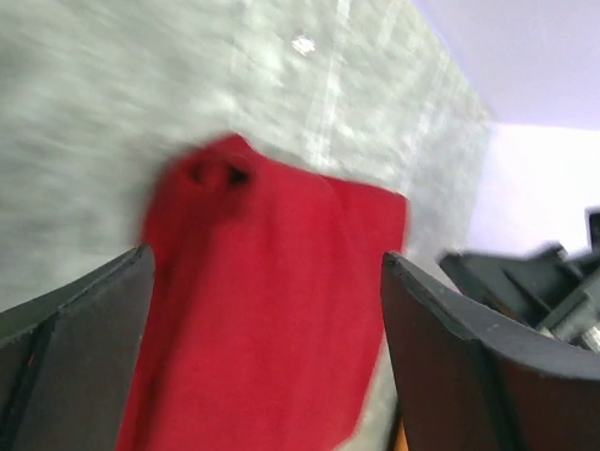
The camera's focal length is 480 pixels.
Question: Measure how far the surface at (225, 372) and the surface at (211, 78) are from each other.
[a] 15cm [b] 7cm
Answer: [a] 15cm

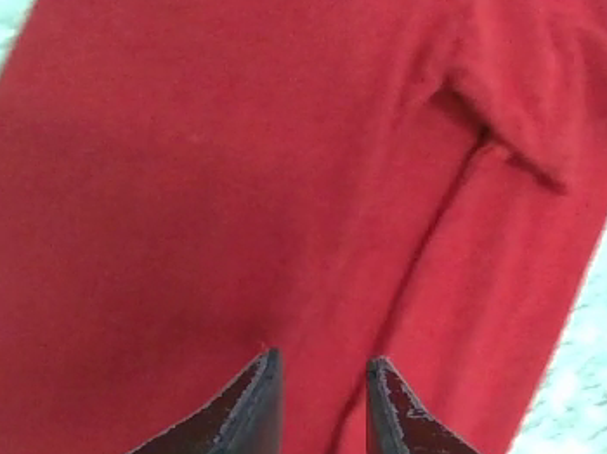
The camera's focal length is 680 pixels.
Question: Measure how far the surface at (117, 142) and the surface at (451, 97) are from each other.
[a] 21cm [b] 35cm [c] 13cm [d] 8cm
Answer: [c] 13cm

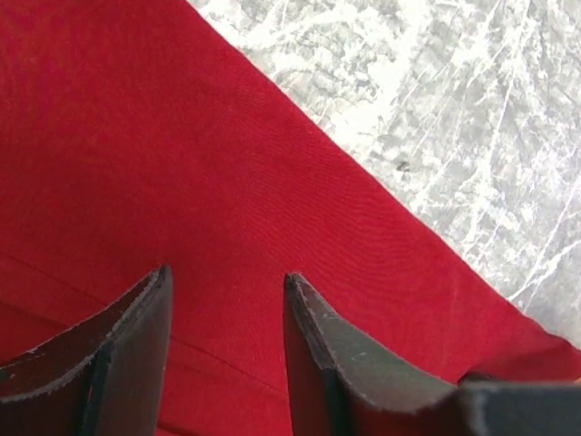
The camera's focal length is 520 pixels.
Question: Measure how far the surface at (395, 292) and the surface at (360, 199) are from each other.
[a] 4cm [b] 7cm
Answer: [b] 7cm

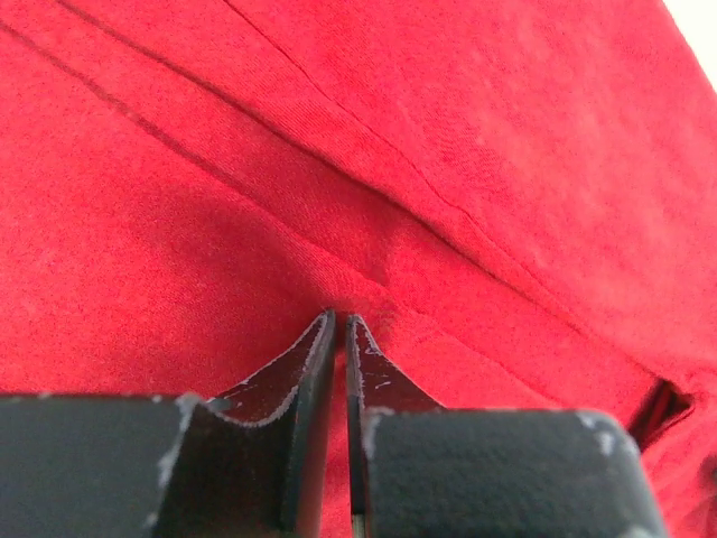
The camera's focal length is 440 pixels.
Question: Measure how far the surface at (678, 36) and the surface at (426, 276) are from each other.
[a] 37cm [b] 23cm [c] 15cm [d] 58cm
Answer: [c] 15cm

